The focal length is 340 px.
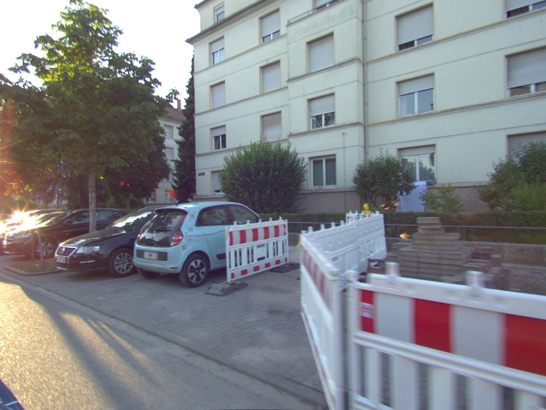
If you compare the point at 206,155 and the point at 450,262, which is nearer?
the point at 450,262

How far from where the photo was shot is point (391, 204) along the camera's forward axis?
46.7ft

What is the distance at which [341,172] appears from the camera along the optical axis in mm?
17073

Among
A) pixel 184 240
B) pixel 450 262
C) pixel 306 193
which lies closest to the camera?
pixel 450 262

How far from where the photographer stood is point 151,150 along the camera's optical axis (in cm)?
920

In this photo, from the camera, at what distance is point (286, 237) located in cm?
770

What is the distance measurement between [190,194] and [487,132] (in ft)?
74.0

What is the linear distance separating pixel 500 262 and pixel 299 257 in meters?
4.84

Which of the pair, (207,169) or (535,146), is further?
(207,169)

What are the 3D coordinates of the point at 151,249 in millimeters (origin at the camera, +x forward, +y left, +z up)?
(6236, 2264, -813)

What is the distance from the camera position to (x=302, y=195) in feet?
60.5

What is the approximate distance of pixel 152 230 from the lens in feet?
21.4

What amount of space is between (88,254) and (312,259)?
5170 millimetres

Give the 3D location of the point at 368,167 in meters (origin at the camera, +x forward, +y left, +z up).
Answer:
(14.62, -4.03, 1.52)

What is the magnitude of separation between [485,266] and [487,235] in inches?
167

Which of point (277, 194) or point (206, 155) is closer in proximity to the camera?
point (277, 194)

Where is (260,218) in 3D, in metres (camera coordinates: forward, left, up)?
(7.83, 0.29, -0.30)

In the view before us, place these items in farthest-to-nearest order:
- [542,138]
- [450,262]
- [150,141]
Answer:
[542,138], [150,141], [450,262]

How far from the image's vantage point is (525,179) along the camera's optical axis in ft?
33.9

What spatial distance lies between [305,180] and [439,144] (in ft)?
19.4

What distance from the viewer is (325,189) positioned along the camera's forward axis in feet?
58.7

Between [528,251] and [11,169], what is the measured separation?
19.5 metres

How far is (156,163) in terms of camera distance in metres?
22.5
